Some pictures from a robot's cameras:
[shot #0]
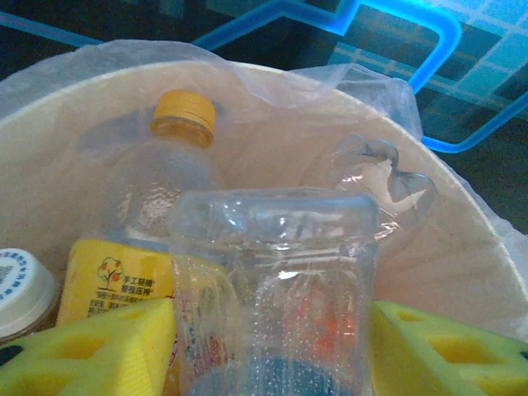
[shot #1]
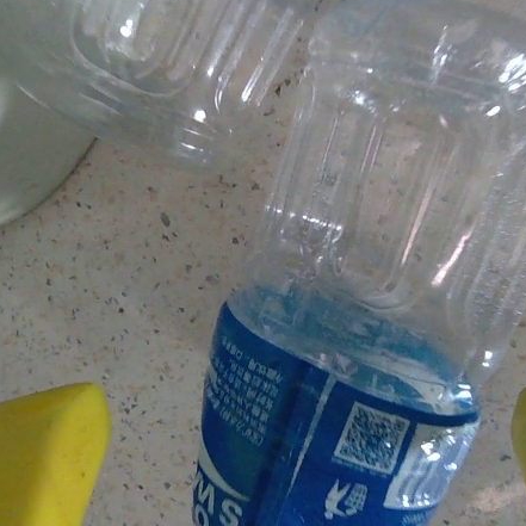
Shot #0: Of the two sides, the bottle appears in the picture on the left.
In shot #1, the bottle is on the right.
